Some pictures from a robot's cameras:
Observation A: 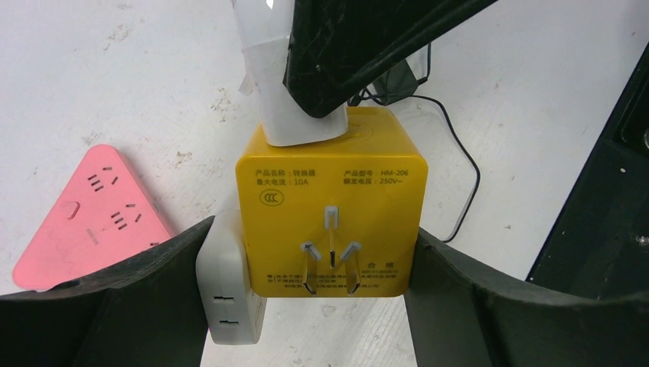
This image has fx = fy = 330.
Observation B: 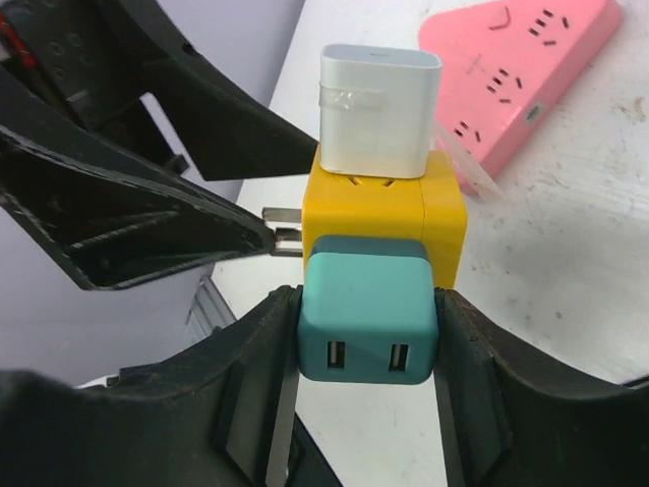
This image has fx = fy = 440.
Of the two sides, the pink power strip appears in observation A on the left.
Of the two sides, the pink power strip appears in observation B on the right.
